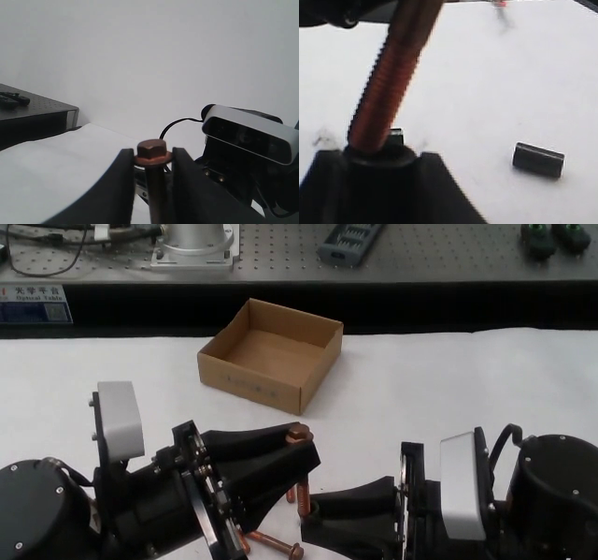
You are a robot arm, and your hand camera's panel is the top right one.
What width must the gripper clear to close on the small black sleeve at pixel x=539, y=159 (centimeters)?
1.9
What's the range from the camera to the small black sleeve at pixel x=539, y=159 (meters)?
0.342
